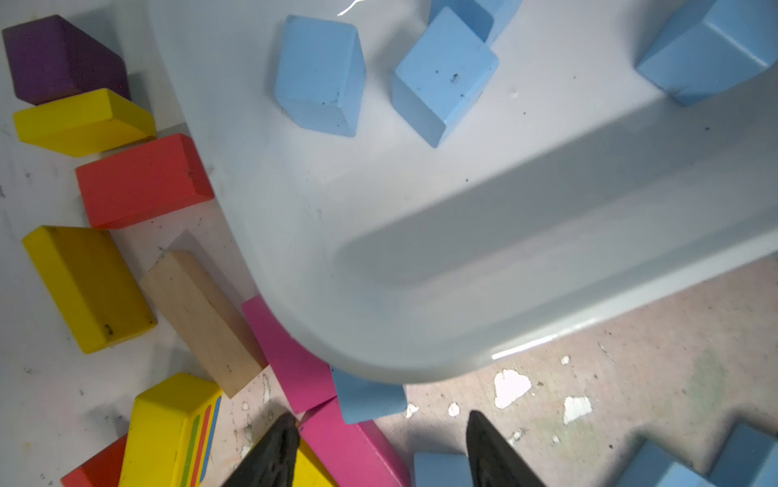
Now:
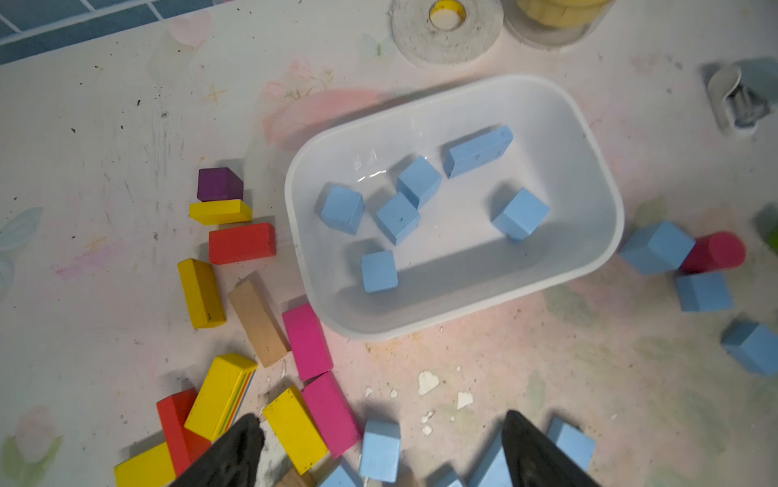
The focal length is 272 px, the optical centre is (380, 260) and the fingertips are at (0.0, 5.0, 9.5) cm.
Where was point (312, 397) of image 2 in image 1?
[317, 438]
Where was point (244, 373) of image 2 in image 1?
[195, 418]
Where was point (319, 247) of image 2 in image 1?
[282, 174]
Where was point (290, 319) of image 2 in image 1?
[257, 315]
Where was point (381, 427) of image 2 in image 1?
[438, 461]
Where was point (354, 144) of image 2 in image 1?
out of view
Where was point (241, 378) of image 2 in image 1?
[190, 427]
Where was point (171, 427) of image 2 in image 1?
out of view
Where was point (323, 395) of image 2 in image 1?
[336, 433]
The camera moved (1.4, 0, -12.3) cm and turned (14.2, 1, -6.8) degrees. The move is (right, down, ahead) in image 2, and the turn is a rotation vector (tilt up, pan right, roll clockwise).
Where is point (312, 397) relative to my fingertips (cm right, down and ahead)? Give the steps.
In image 1: (317, 438)
Lens distortion: small
Corrected for the turn = (317, 438) rotated by (-14.2, -1, 6.8) degrees = (267, 545)
Shift in y = 545 − 397 = 148 px
Pixels from centre = 545 − 260 = 285 px
Depth = (focal length × move down − pixels from centre × move ahead) ÷ shift = (272 × 0 − 285 × (-12.3)) ÷ 148 = (0 − (-3505.5)) ÷ 148 = 3505.5 ÷ 148 = 23.7 cm
Right of the camera ≈ -5.9 cm
Down from the camera ≈ 11.1 cm
From the fingertips = (right, down, depth) − fingertips = (-5.9, 11.1, 23.7) − (0.0, 5.0, 9.5) = (-5.9, 6.1, 14.2) cm
Between the fingers? no
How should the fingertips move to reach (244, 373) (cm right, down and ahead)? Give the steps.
In image 1: (195, 418)
Lens distortion: small
Corrected for the turn = (195, 418) rotated by (-14.2, -1, 6.8) degrees = (125, 498)
Shift in y = 498 − 373 = 125 px
Pixels from centre = 498 − 260 = 238 px
Depth = (focal length × move down − pixels from centre × move ahead) ÷ shift = (272 × 0 − 238 × (-12.3)) ÷ 125 = (0 − (-2927.4)) ÷ 125 = 2927.4 ÷ 125 = 23.4 cm
Right of the camera ≈ -11.6 cm
Down from the camera ≈ 9.1 cm
From the fingertips = (right, down, depth) − fingertips = (-11.6, 9.1, 23.4) − (0.0, 5.0, 9.5) = (-11.6, 4.1, 13.9) cm
Between the fingers? no
